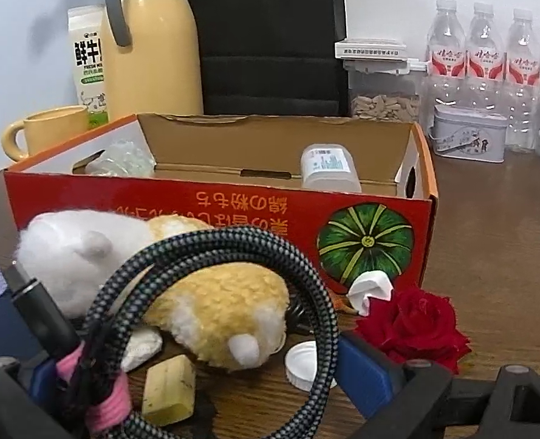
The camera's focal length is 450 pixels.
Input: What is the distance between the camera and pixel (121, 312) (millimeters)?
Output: About 107 millimeters from the camera.
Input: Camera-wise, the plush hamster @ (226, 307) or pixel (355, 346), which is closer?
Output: Pixel (355, 346) is closer.
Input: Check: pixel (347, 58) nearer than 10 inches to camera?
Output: No.
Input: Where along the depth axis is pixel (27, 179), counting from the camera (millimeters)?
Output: The depth is 316 millimeters.
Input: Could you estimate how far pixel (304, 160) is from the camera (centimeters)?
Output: Looks like 35.3 centimeters.
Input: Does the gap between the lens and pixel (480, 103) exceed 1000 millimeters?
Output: No.
